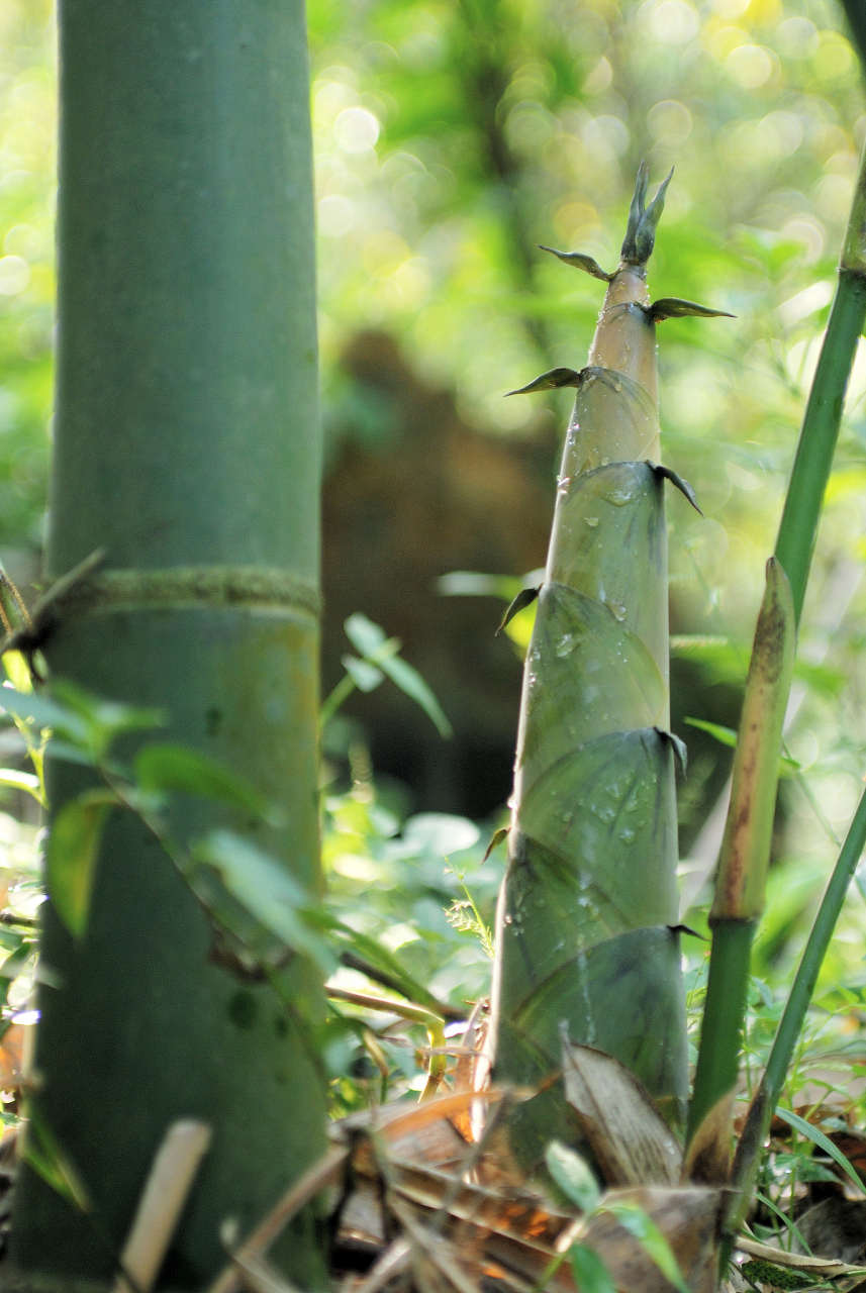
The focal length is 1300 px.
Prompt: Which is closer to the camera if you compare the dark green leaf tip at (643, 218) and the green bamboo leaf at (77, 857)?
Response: The green bamboo leaf is nearer.

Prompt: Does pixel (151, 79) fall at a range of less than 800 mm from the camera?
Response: yes

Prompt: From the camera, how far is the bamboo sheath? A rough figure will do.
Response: The camera is 638 mm from the bamboo sheath.

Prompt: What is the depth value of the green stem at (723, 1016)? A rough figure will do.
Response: About 604 mm.

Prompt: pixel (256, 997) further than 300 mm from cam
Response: yes

